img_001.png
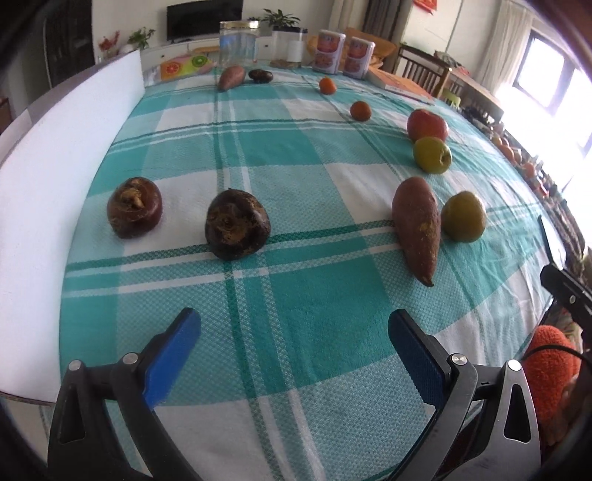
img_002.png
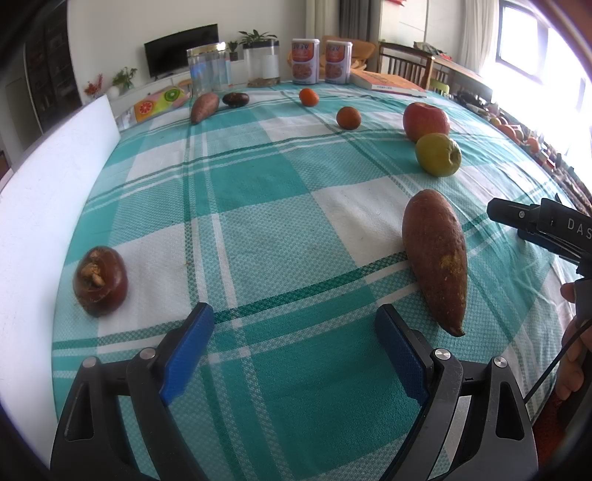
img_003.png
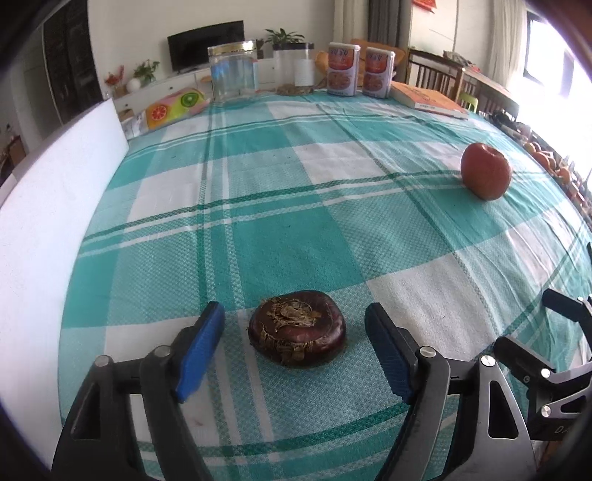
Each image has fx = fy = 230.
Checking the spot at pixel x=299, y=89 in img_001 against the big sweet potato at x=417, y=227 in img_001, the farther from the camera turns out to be the spot at pixel x=299, y=89 in img_001.
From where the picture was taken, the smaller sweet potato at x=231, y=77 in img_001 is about 29 cm away.
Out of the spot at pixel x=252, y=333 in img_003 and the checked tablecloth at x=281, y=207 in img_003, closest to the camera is the spot at pixel x=252, y=333 in img_003.
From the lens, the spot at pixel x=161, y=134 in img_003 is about 30 cm away.
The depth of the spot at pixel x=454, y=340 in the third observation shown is 10 cm.
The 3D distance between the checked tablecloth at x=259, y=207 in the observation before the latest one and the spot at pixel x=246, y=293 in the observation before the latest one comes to 7 cm.
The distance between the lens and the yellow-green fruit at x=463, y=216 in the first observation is 16 cm.
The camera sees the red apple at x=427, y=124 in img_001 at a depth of 25 cm.
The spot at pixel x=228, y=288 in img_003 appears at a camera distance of 13 cm.
